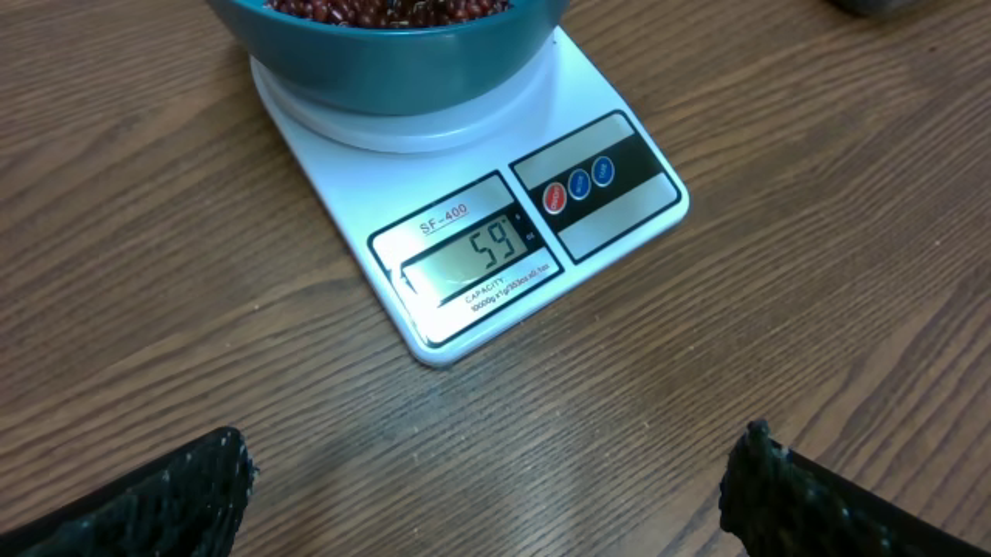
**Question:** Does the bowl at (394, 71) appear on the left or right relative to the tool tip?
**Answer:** left

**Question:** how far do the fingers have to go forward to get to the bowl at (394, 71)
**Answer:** 0.107 m

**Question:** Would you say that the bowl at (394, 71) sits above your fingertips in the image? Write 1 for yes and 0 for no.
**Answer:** 1

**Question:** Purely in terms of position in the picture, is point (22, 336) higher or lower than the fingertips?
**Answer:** higher

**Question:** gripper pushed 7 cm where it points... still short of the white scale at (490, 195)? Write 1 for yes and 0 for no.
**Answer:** 1

